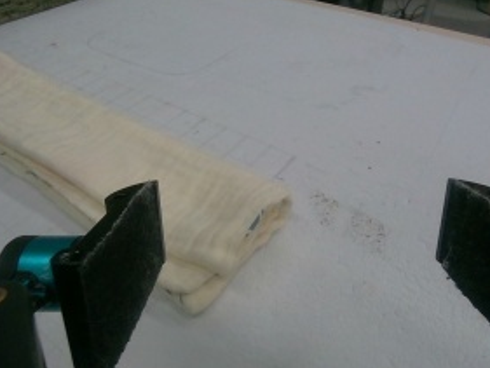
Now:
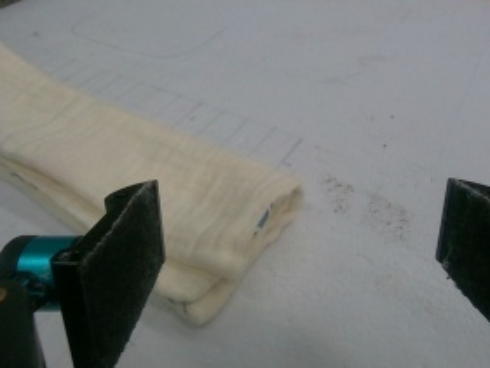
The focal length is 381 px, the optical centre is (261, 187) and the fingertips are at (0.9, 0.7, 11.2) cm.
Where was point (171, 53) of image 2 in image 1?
[180, 71]
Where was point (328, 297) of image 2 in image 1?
[309, 297]
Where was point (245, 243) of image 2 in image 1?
[237, 243]
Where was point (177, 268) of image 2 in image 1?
[175, 263]
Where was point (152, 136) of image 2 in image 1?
[158, 145]
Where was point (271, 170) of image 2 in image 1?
[264, 180]
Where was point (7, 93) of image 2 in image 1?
[29, 101]
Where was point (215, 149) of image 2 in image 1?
[215, 160]
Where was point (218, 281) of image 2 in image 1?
[212, 276]
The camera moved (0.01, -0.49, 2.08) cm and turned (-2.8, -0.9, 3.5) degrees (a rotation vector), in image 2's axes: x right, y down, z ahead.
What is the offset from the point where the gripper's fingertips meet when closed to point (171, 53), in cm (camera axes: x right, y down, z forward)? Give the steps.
In image 1: (180, 71)
Lens distortion: small
Without the rotation = (180, 71) rotated by (2.8, 0.9, -3.5) degrees = (177, 56)
Disparity in x = 177 − 171 = 6 px, too small to triangulate
Depth by eye ≈ 31.5 cm
Right of the camera = (x − centre x) × depth ÷ focal length = (171 − 261) × 31.5 ÷ 381 = -7.4 cm
Down from the camera = (y − centre y) × depth ÷ focal length = (53 − 187) × 31.5 ÷ 381 = -11.1 cm
From the fingertips = (right, down, depth) − fingertips = (-7.4, -11.1, 31.5) − (0.9, 0.7, 11.2) = (-8.3, -11.8, 20.3) cm
Would closing now pinch that exact spot? no
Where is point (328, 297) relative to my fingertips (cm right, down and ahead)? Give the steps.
In image 1: (309, 297)
Lens distortion: small
Without the rotation = (309, 297) rotated by (2.8, 0.9, -3.5) degrees = (320, 274)
Disparity in y = 274 − 297 = -23 px
Pixels from centre = 274 − 187 = 87 px
Depth = (focal length × move down − pixels from centre × move ahead) ÷ disparity = (381 × (-0.49) − 87 × 2.08) ÷ (-23) = (-186.69 − 180.96) ÷ (-23) = -367.65 ÷ (-23) = 16.0 cm
Right of the camera = (x − centre x) × depth ÷ focal length = (328 − 261) × 16.0 ÷ 381 = 2.8 cm
Down from the camera = (y − centre y) × depth ÷ focal length = (297 − 187) × 16.0 ÷ 381 = 4.6 cm
From the fingertips = (right, down, depth) − fingertips = (2.8, 4.6, 16.0) − (0.9, 0.7, 11.2) = (1.9, 3.9, 4.8) cm
Would closing now pinch that exact spot? no
